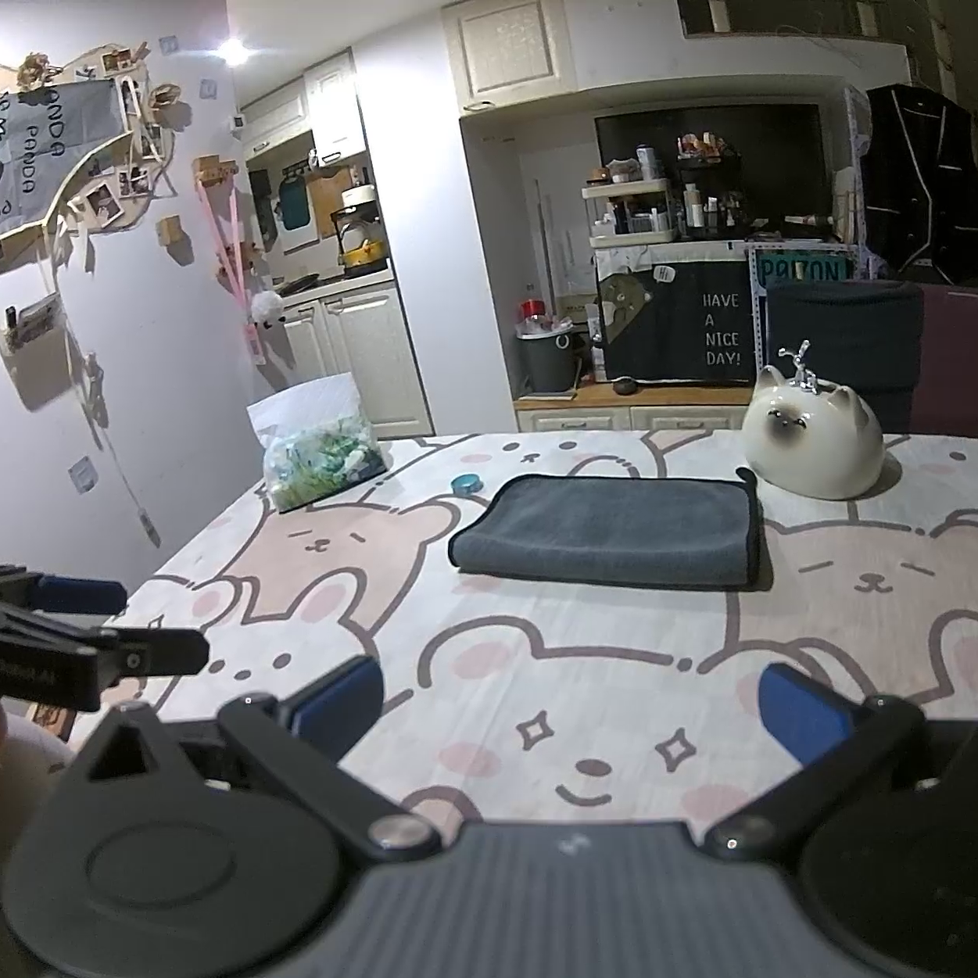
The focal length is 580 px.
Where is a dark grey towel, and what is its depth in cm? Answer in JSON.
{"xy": [653, 534], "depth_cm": 57.5}
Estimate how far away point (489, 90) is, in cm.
171.6
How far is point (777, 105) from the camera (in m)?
1.824
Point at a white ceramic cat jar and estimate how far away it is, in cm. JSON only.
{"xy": [814, 438], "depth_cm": 57.5}
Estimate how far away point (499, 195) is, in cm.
218.8
